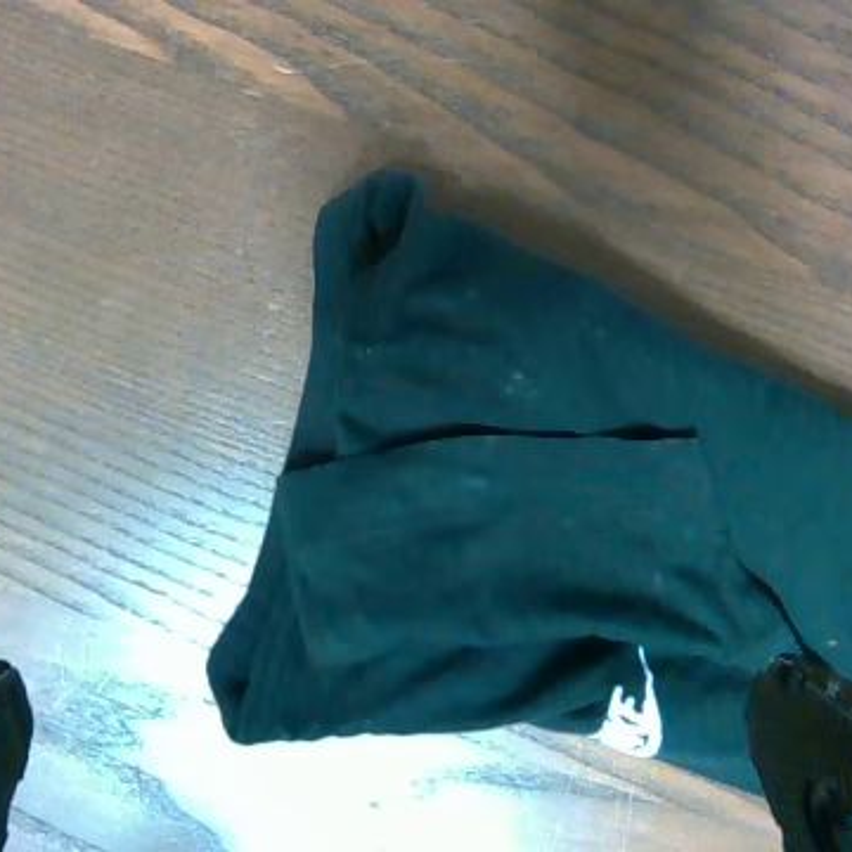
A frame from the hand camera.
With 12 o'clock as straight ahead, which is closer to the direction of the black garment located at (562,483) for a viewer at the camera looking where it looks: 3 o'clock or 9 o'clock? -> 3 o'clock.
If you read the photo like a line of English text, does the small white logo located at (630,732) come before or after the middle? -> After.
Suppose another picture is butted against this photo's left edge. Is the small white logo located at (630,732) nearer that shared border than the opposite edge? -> No.
